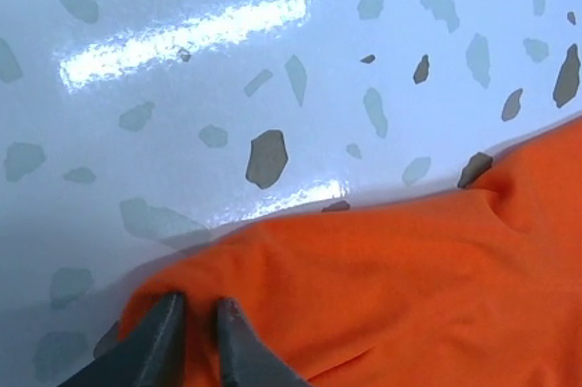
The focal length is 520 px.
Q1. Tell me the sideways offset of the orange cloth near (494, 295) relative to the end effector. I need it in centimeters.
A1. 11.1 right

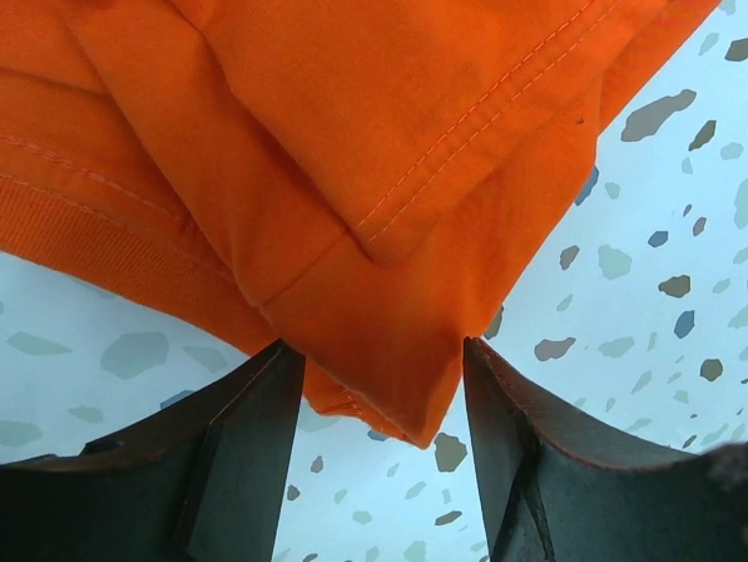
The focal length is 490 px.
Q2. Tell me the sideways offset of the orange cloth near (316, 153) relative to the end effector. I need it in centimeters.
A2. 1.3 left

